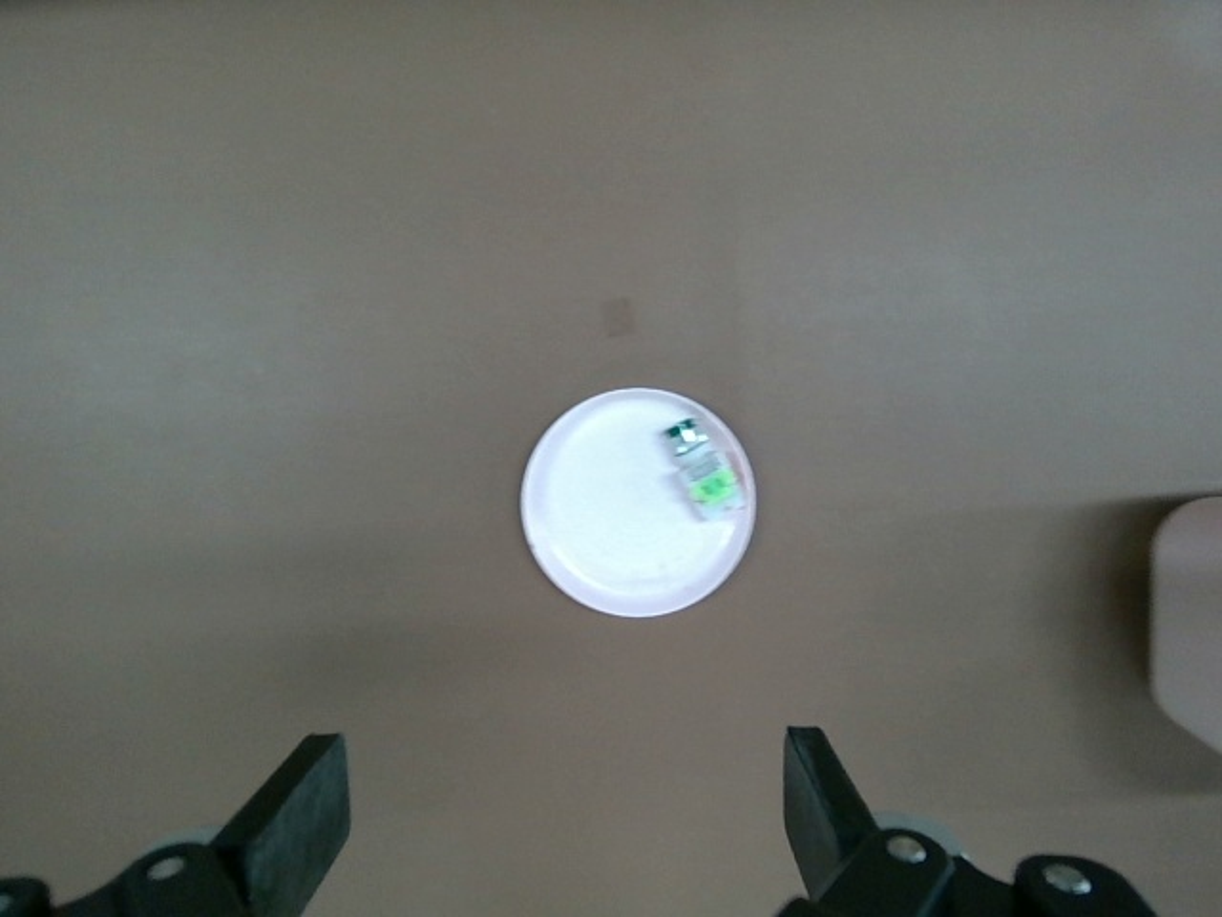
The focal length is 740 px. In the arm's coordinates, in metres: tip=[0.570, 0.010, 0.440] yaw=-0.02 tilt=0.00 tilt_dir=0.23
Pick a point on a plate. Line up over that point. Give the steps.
Plate: at (613, 526)
Going straight down, the gripper lands at: (605, 496)
Offset right in the picture ≈ 0.006 m
Offset up in the picture ≈ -0.025 m
Picture right, in the arm's axes = (cos(yaw), sin(yaw)) = (cos(-0.02), sin(-0.02)) = (1.000, -0.020)
Picture up, in the arm's axes = (-sin(yaw), cos(yaw)) = (0.020, 1.000)
Move = offset right × picture right + offset up × picture up = 0.006 × (1.000, -0.020) + (-0.025) × (0.020, 1.000) = (0.005, -0.025) m
Target = tip + move = (0.570, 0.010) + (0.005, -0.025) = (0.575, -0.015) m
Distance to move = √(0.005² + (-0.025)²) = 0.025 m
Lined up before the move (within 0.02 m)? 0.025 ≥ 0.02, so no
